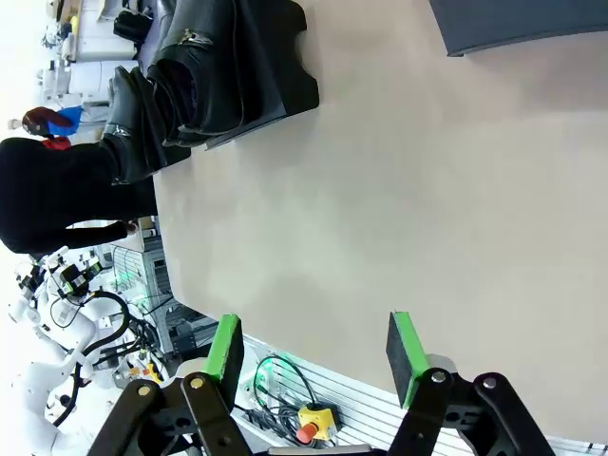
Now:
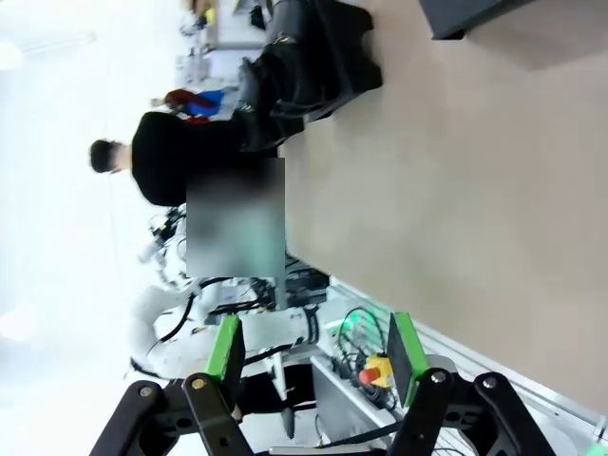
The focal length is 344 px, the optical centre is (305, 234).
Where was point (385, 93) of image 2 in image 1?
[322, 114]
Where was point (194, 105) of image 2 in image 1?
[51, 125]
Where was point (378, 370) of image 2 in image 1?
[316, 424]
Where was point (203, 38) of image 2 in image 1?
[65, 49]
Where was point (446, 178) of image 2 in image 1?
[430, 231]
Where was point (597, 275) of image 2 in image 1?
out of view
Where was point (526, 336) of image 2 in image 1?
[544, 402]
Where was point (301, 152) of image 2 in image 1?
[187, 184]
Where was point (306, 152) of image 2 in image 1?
[195, 184]
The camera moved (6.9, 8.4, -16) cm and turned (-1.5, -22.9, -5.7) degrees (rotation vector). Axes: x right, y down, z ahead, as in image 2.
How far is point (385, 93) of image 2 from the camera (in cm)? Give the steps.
In image 1: (322, 114)
Lens distortion: too large to triangulate
Depth by eye: about 53.8 cm
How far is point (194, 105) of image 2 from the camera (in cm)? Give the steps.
In image 1: (51, 125)
Lens distortion: too large to triangulate
Depth by eye: about 408.1 cm
